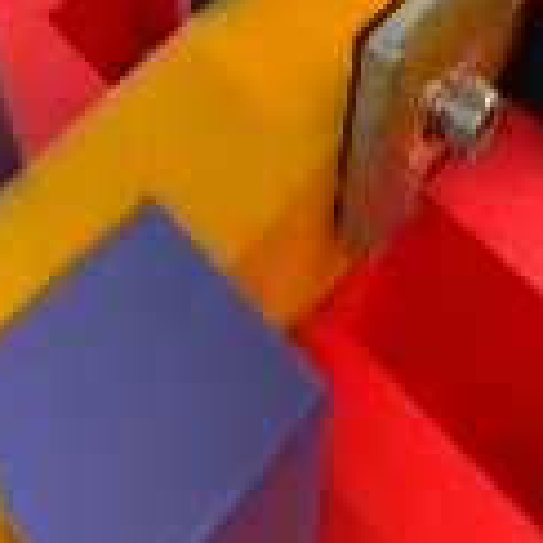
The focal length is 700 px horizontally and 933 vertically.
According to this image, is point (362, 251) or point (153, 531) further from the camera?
point (362, 251)

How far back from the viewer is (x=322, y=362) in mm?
139

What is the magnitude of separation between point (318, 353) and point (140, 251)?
0.215ft

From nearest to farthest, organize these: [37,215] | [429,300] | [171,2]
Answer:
1. [37,215]
2. [429,300]
3. [171,2]

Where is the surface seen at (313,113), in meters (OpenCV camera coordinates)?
(0.007, -0.021, 0.124)

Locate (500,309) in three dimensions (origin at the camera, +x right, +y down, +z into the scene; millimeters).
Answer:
(51, 6, 156)

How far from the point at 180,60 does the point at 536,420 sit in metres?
0.101

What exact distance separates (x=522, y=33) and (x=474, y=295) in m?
0.047

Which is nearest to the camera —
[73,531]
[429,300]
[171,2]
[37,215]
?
[73,531]

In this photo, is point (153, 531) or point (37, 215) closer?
point (153, 531)

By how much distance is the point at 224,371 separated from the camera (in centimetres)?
7.3

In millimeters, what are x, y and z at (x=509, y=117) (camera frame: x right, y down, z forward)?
(57, -28, 170)

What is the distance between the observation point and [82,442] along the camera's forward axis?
0.069m

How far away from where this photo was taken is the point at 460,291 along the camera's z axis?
0.534ft

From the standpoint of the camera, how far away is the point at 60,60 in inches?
7.11

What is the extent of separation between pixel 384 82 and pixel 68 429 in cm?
6.2

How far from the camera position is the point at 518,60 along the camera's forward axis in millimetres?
167

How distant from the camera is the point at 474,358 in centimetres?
16.8

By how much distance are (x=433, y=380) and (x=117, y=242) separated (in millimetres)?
119

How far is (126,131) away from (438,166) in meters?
0.085

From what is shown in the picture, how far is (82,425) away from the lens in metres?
0.070

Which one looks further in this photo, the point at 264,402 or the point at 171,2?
the point at 171,2

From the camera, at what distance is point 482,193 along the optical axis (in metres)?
0.159
